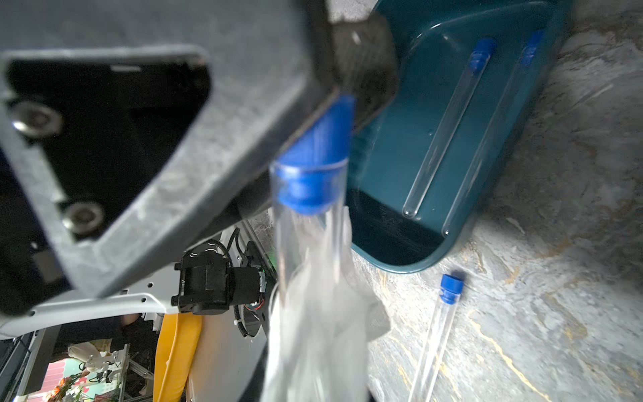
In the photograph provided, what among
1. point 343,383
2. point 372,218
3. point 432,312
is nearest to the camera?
point 343,383

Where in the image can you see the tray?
[383,251]

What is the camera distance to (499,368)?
0.163 meters

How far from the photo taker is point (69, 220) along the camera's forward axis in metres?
0.051

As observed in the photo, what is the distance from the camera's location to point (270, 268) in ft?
1.435

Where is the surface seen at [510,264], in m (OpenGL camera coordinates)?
(0.149, -0.047, -0.168)

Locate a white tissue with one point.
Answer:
[313, 312]

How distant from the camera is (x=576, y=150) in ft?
0.497

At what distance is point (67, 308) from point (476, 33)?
52.3 cm

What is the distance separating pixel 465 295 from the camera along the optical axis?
18.7 centimetres

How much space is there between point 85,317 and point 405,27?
49.6cm

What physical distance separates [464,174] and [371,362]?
8.00 inches

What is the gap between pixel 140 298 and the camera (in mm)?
310

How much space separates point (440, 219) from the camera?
0.685ft

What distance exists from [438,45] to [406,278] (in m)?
0.230

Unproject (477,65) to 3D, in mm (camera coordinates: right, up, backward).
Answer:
(147, 108, -199)

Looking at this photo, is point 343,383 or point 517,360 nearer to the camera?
point 343,383

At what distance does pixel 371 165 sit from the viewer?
281mm

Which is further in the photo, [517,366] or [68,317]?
[68,317]
